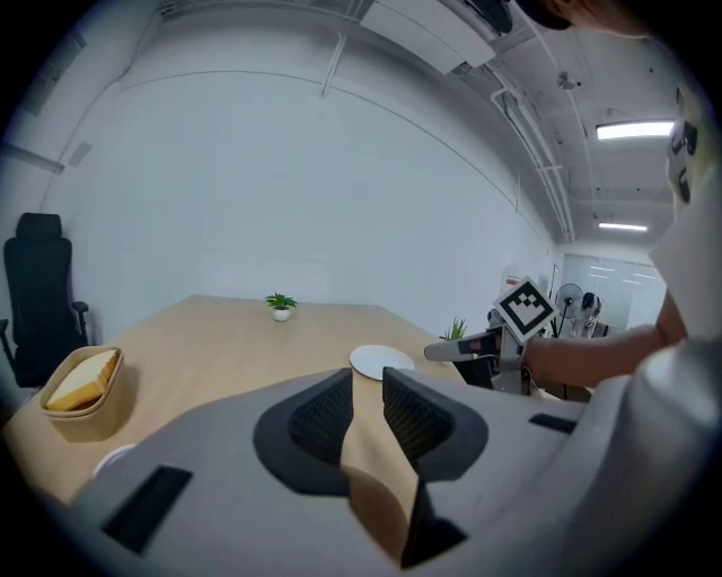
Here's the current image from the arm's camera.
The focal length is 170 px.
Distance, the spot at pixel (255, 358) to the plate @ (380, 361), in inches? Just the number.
11.4
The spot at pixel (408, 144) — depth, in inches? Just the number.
39.6
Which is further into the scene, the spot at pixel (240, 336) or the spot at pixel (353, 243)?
spot at pixel (353, 243)
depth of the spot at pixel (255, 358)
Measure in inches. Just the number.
12.5
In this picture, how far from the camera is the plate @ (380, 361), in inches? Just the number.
15.6
